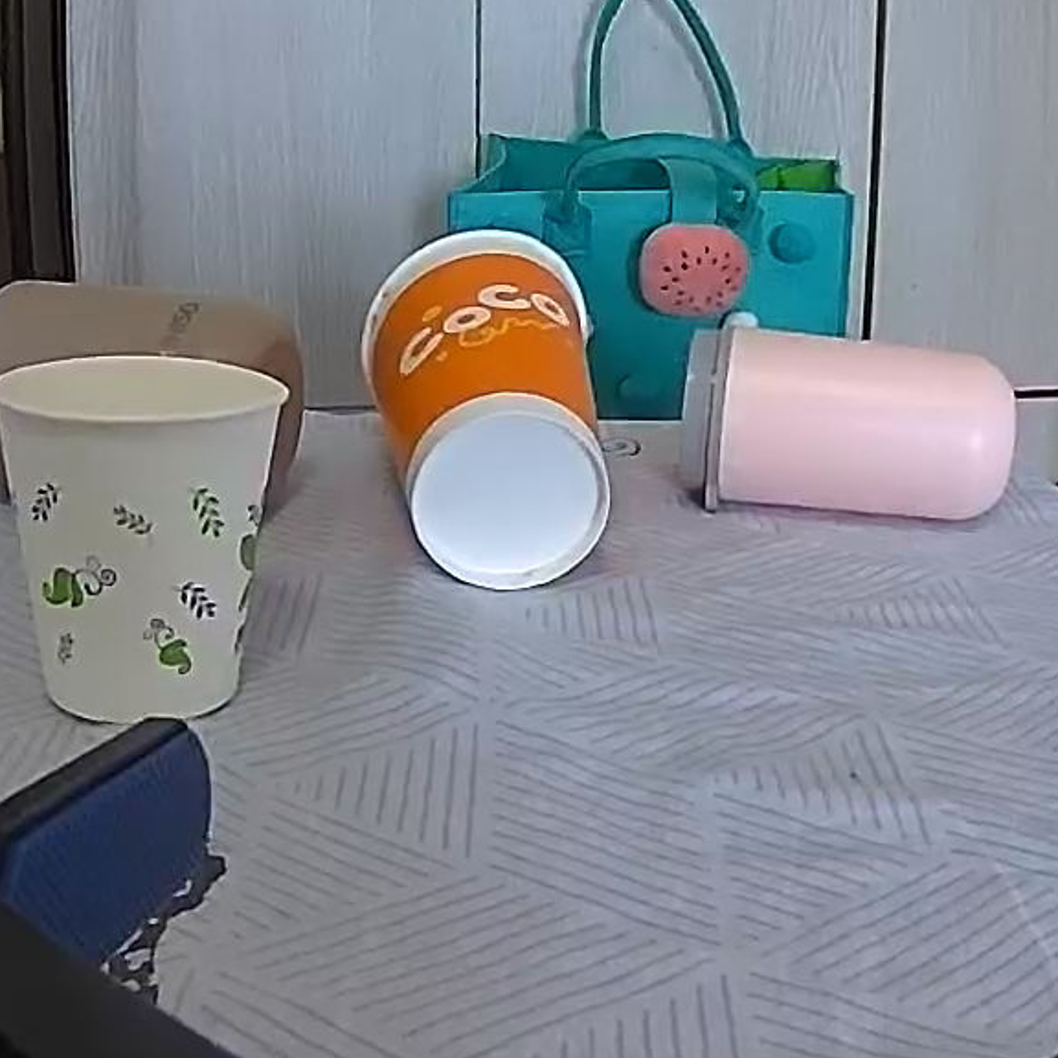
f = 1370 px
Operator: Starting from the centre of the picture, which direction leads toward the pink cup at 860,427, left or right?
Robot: Right.
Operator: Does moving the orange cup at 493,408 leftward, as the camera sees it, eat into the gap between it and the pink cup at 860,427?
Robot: No.
